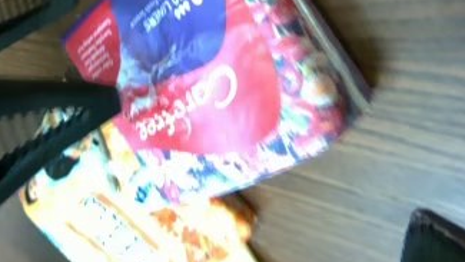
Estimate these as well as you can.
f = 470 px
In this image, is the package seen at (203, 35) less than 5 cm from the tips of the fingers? no
